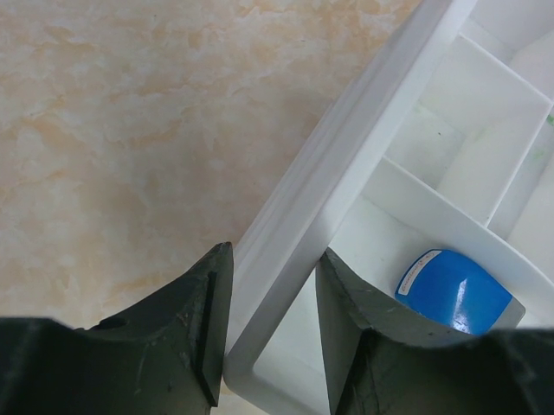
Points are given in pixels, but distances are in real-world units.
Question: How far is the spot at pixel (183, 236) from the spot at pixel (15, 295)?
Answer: Best guess: 168 mm.

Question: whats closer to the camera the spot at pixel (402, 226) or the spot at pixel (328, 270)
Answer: The spot at pixel (328, 270) is nearer the lens.

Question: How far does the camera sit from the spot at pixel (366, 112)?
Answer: The depth is 144 mm.

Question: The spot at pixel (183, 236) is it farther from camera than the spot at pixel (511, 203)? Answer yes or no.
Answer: Yes

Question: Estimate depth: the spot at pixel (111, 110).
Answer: Roughly 378 mm.

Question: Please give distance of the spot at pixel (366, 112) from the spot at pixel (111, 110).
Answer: Roughly 316 mm in a straight line.

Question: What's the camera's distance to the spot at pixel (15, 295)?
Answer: About 352 mm from the camera.

